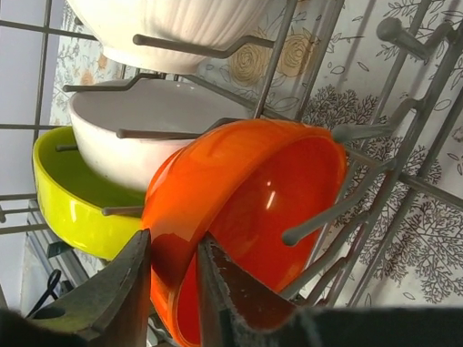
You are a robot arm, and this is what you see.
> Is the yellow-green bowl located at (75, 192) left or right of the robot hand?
left
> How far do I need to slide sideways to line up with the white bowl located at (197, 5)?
0.4 inches to the right
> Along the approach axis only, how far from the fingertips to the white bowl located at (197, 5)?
about 3.0 inches
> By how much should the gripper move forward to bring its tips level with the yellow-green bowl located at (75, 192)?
about 1.9 inches
